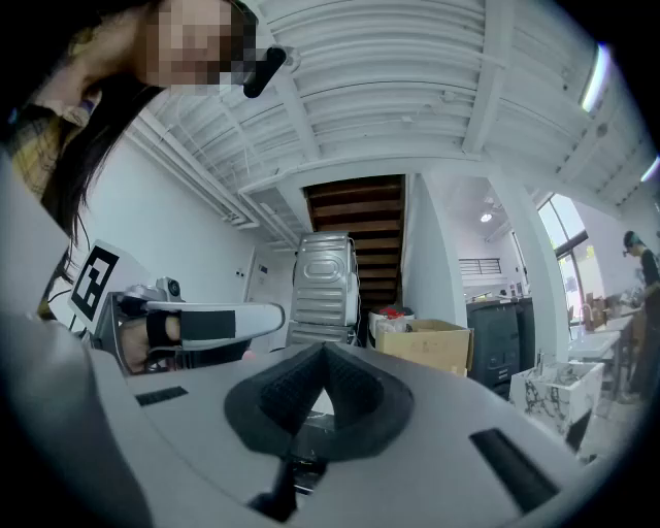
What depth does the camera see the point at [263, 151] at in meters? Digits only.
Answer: 1.42
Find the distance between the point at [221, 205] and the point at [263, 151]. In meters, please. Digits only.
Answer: 1.03
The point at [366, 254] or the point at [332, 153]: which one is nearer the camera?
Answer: point at [332, 153]
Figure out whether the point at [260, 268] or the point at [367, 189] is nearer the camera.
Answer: point at [367, 189]
